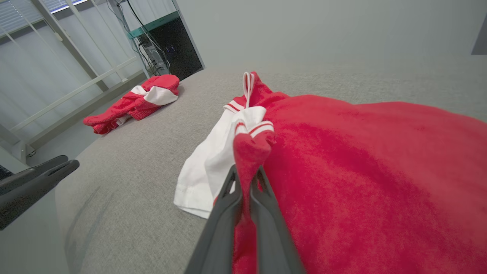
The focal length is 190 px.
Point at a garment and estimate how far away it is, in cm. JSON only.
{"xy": [153, 94], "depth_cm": 34.5}
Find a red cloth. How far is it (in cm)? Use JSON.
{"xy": [376, 166], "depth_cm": 9.9}
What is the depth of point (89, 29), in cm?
173.3
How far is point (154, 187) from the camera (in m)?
0.202
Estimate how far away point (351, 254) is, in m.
0.085
